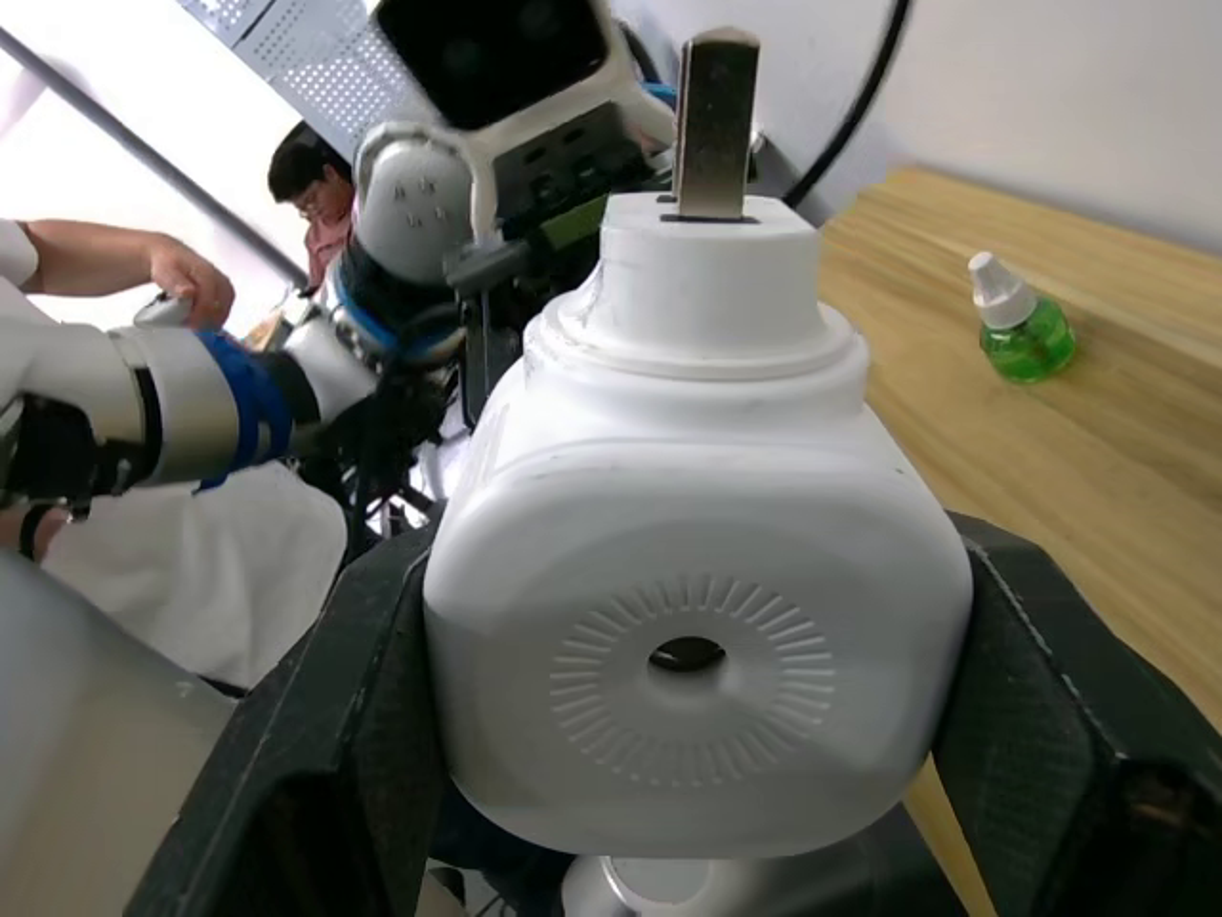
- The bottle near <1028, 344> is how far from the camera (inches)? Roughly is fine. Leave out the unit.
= 17
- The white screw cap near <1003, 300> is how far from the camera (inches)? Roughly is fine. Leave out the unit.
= 17
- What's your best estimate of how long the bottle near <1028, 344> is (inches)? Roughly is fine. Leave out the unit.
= 3
